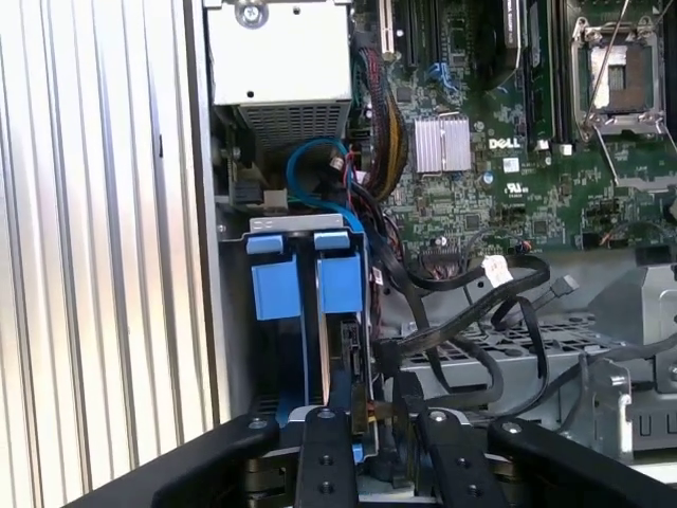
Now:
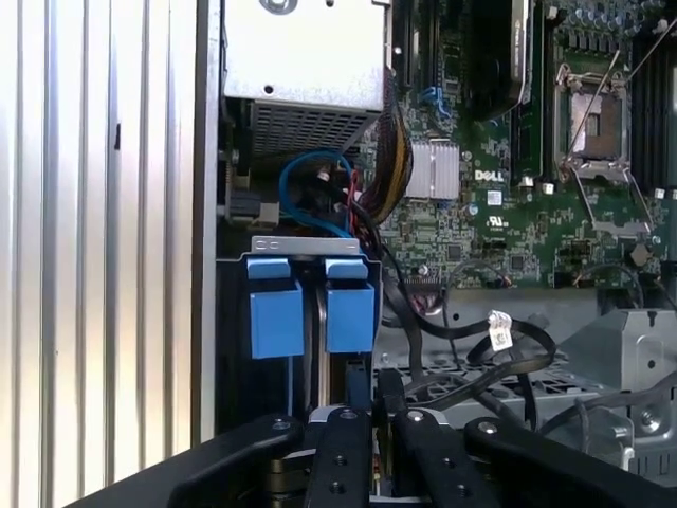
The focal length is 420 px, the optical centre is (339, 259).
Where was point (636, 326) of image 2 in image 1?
[658, 281]
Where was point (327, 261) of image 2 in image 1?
[315, 235]
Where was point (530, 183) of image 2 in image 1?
[546, 146]
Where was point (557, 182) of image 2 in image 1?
[577, 142]
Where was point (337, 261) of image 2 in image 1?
[325, 234]
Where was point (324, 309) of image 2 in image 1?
[318, 276]
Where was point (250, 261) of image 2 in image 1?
[250, 240]
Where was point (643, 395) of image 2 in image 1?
[654, 347]
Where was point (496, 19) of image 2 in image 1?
out of view
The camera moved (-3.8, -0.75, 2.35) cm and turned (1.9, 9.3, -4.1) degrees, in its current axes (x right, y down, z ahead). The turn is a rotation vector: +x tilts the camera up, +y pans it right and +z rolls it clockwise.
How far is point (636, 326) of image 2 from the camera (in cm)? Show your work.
Match in image 1: (658, 281)
Lens distortion: small
Corrected for the turn = (658, 281) rotated by (-1.9, -9.3, 4.1) degrees = (560, 310)
Disparity in x = 560 − 636 = -76 px
Pixels from centre = 560 − 339 = 221 px
Depth = (focal length × move right − pixels from centre × move ahead) ÷ disparity = (420 × (-3.8) − 221 × 2.35) ÷ (-76) = (-1596 − 519.35) ÷ (-76) = -2115.35 ÷ (-76) = 27.8 cm
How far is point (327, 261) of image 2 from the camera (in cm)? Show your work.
Match in image 1: (315, 235)
Lens distortion: small
Corrected for the turn = (315, 235) rotated by (-1.9, -9.3, 4.1) degrees = (247, 244)
Disparity in x = 247 − 327 = -80 px
Pixels from centre = 247 − 339 = -92 px
Depth = (focal length × move right − pixels from centre × move ahead) ÷ disparity = (420 × (-3.8) − (-92) × 2.35) ÷ (-80) = (-1596 − (-216.2)) ÷ (-80) = -1379.8 ÷ (-80) = 17.2 cm
